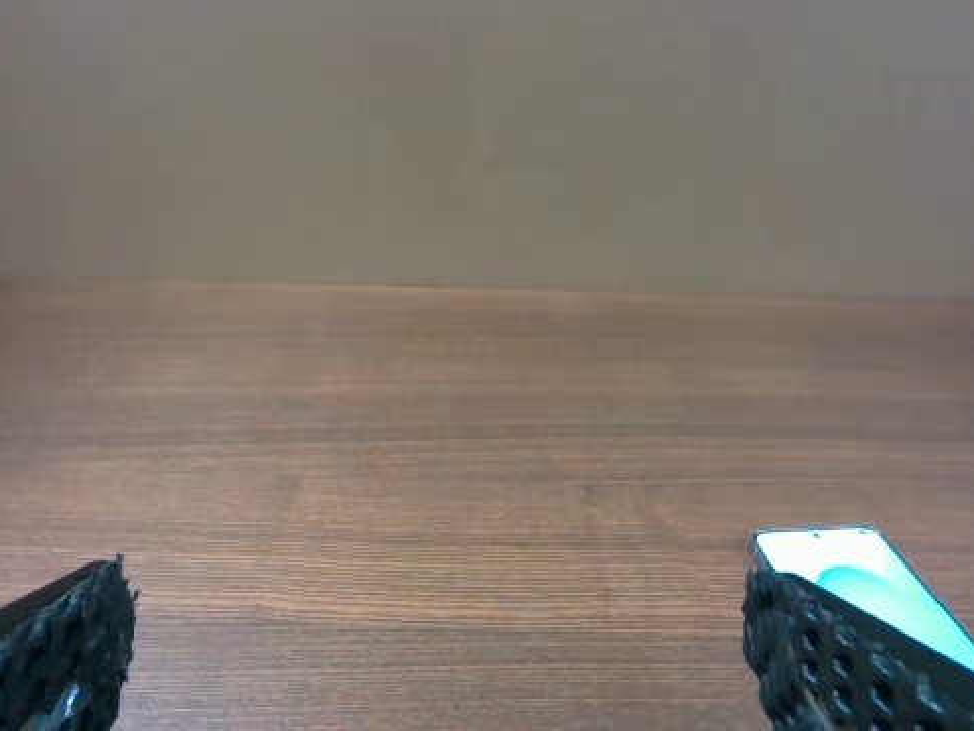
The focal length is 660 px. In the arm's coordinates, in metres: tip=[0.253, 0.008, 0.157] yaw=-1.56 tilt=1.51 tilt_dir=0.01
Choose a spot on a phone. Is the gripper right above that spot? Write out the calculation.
Phone: pixel (841, 557)
Going straight down, the gripper lands: below the image
Gap right in the image ~ 0.199 m
Gap up in the image ~ 0.174 m
Image right, in the arm's axes = (cos(yaw), sin(yaw)) = (cos(-1.56), sin(-1.56)) = (0.011, -1.000)
Image up, in the arm's axes = (-sin(yaw), cos(yaw)) = (1.000, 0.011)
Move = gap right * image right + gap up * image up = 0.199 * (0.011, -1.000) + 0.174 * (1.000, 0.011) = (0.176, -0.197) m
New position = tip + move = (0.253, 0.008) + (0.176, -0.197) = (0.429, -0.189) m
Length of the move = sqrt(0.176**2 + (-0.197)**2) = 0.264 m
Lined up (within 0.02 m)? 0.264 >= 0.02, so no
